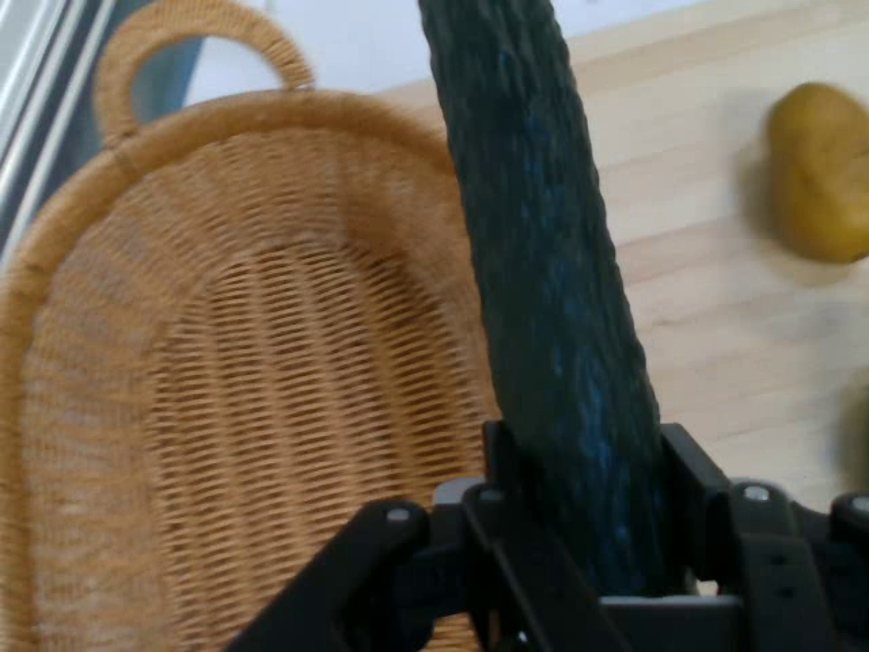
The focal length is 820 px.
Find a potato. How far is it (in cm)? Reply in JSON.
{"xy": [820, 171], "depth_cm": 38.3}
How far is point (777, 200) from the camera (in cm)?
41.3
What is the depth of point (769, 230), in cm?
43.5
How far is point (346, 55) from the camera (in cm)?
52.0
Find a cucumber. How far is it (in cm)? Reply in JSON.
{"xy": [549, 285], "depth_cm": 16.4}
